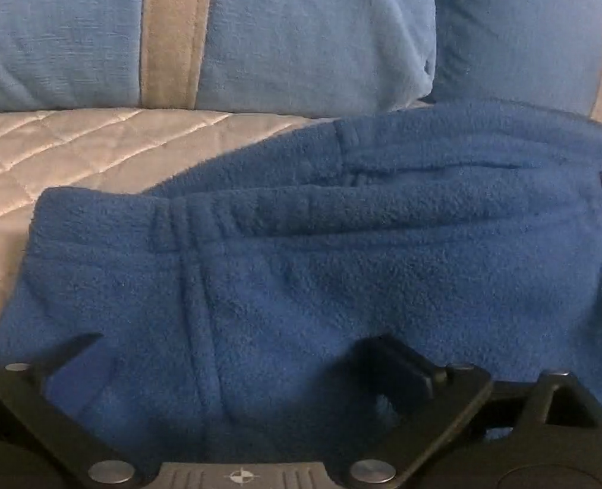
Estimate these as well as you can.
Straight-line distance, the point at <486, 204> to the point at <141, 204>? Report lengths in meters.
I get 0.117 m.
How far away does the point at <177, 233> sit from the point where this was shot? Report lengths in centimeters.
13.6 cm or so.
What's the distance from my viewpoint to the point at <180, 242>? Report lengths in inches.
The camera is 5.3 in from the point at <180, 242>.
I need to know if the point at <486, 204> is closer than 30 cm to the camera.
Yes.
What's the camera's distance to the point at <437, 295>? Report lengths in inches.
It's 5.2 in away.
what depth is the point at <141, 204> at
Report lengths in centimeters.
Approximately 14.0 cm.
